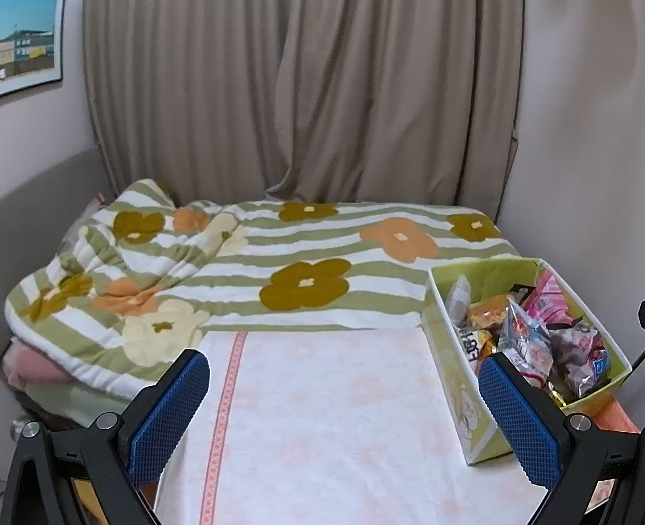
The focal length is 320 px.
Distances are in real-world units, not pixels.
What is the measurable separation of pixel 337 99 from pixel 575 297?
1245 millimetres

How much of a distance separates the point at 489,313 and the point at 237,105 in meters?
1.40

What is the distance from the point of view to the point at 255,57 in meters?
1.24

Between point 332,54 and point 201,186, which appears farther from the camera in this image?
point 201,186

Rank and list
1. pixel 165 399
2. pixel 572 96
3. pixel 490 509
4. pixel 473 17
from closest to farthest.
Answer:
pixel 165 399 → pixel 490 509 → pixel 572 96 → pixel 473 17

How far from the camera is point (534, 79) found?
3.449 ft

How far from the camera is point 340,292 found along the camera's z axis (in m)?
0.90

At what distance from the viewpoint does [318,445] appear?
15.09 inches

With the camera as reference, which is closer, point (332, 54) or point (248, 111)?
point (332, 54)

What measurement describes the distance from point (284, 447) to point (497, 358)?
1.215 feet

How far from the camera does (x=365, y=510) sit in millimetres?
299

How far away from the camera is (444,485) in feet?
1.03

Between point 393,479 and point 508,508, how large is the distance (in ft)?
0.54

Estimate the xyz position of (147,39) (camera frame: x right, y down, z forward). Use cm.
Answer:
(-87.1, -106.4, 109.3)

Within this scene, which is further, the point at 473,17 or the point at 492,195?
the point at 492,195

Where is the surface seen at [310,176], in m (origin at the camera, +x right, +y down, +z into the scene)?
(-0.060, -0.421, 1.537)

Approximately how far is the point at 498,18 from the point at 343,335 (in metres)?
1.59

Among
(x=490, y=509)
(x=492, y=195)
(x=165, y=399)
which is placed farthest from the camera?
(x=492, y=195)

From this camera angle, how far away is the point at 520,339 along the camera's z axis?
332 mm

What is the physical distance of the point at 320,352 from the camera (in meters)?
0.53

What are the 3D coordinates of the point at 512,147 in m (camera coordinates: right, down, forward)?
(0.949, -0.584, 1.332)

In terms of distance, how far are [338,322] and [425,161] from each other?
40.57 inches

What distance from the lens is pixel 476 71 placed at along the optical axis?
3.965 feet
